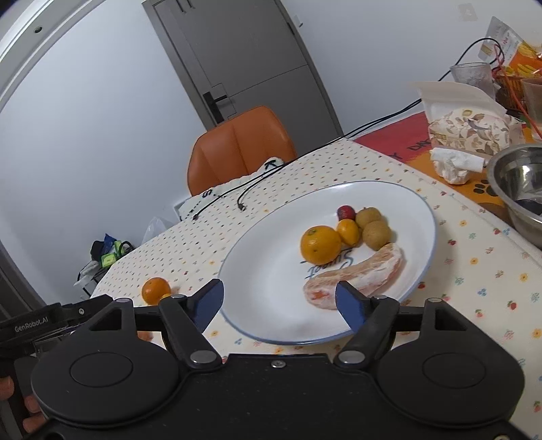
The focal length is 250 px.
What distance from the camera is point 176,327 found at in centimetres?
7.0

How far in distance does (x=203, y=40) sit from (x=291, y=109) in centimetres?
82.2

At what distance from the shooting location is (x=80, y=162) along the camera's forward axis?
4.925 feet

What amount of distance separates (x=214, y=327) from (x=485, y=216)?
29.5 centimetres

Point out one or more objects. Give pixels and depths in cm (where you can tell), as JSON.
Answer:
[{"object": "white plate", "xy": [271, 304], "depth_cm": 22.8}, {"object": "steel bowl", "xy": [518, 186]}]

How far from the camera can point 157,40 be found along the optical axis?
127.8 cm

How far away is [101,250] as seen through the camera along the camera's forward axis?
1.658m

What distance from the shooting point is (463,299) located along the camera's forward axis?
0.143 m

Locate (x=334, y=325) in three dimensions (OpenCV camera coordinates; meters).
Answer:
(0.042, 0.075, 0.174)

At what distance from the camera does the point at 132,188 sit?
5.524 ft

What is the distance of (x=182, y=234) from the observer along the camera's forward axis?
1.715 feet

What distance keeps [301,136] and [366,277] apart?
5.667 feet

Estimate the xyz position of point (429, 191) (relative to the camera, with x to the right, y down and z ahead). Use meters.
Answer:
(0.177, -0.038, 0.259)

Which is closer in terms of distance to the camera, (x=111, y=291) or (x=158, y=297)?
(x=158, y=297)

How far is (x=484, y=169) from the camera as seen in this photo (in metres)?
0.228

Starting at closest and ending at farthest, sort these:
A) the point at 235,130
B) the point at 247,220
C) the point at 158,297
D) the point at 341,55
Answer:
the point at 158,297 < the point at 247,220 < the point at 235,130 < the point at 341,55

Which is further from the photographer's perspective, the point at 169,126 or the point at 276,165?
the point at 169,126
